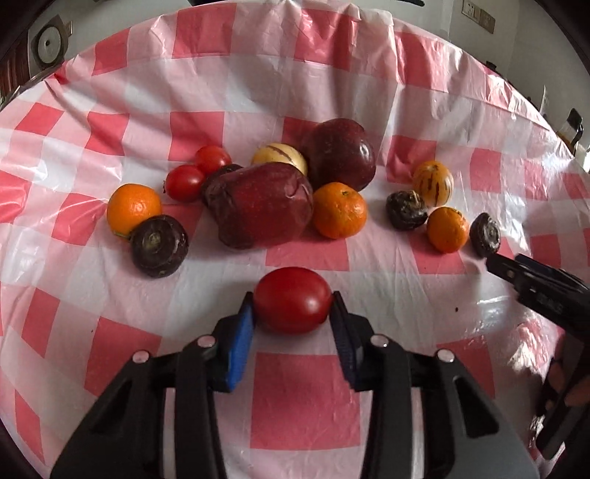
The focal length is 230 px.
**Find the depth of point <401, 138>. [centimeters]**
20.0cm, roughly.

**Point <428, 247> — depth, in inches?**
6.7in, roughly.

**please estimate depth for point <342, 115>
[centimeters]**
Maybe 19.0cm.

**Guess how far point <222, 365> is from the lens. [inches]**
Point <222, 365> sits about 2.6in away.

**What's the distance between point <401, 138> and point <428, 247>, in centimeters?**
Best guess: 11.5cm.

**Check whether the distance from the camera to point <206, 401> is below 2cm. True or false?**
False.

